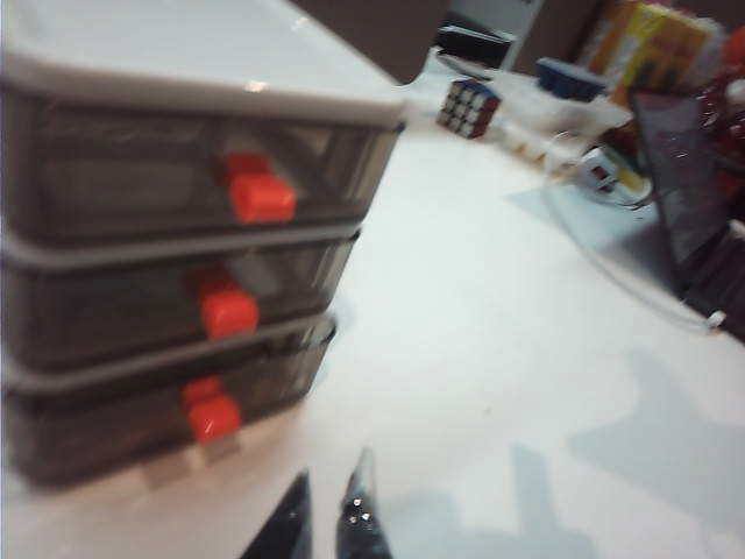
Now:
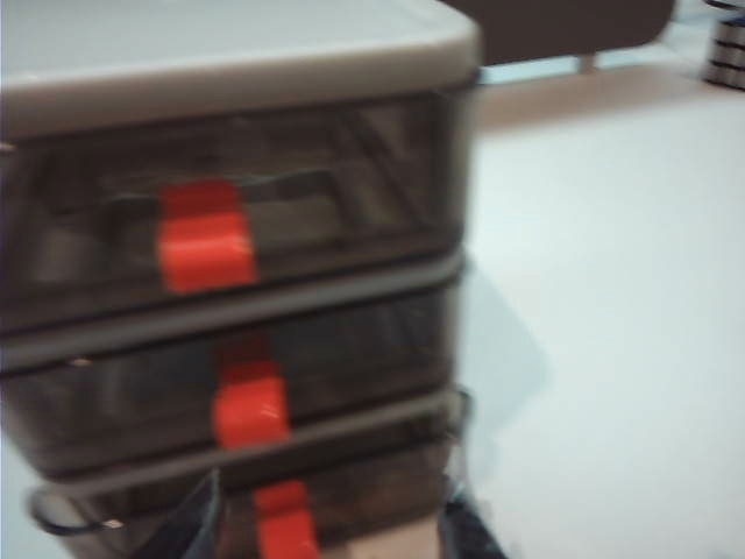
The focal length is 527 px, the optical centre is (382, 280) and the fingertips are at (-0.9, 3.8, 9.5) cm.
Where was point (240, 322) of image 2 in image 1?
[228, 250]
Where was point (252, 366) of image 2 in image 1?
[226, 284]
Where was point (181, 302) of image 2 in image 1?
[191, 232]
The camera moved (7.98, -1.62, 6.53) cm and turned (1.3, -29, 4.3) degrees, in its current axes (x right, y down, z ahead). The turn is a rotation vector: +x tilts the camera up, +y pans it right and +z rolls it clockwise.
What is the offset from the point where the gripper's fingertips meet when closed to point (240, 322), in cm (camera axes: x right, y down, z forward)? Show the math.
Match in image 1: (228, 250)
Lens distortion: small
With the camera's turn undone = (228, 250) rotated by (-1.3, 29, -4.3) degrees = (499, 264)
Shift in x = 499 - 240 = 259 px
Pixels from centre = 499 - 382 = 117 px
Depth = (focal length * move right - pixels from centre * move ahead) / shift = (527 * 7.98 - 117 * 6.53) / 259 = (4205.46 - 764.01) / 259 = 3441.45 / 259 = 13.3 cm
Right of the camera = (x - centre x) * depth / focal length = (240 - 382) * 13.3 / 527 = -3.6 cm
Down from the camera = (y - centre y) * depth / focal length = (322 - 280) * 13.3 / 527 = 1.1 cm
Offset = (right, down, depth) - fingertips = (-3.6, 1.1, 13.3) - (-0.9, 3.8, 9.5) = (-2.7, -2.7, 3.8) cm
If I closed now, would that point be between the fingertips? no
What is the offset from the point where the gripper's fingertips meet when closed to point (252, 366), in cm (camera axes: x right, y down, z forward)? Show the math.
Match in image 1: (226, 284)
Lens distortion: small
With the camera's turn undone = (226, 284) rotated by (-1.3, 29, -4.3) degrees = (500, 297)
Shift in x = 500 - 252 = 248 px
Pixels from centre = 500 - 382 = 118 px
Depth = (focal length * move right - pixels from centre * move ahead) / shift = (527 * 7.98 - 118 * 6.53) / 248 = (4205.46 - 770.54) / 248 = 3434.92 / 248 = 13.9 cm
Right of the camera = (x - centre x) * depth / focal length = (252 - 382) * 13.9 / 527 = -3.4 cm
Down from the camera = (y - centre y) * depth / focal length = (366 - 280) * 13.9 / 527 = 2.3 cm
Offset = (right, down, depth) - fingertips = (-3.4, 2.3, 13.9) - (-0.9, 3.8, 9.5) = (-2.5, -1.5, 4.4) cm
If I closed now, would that point be between the fingertips? no
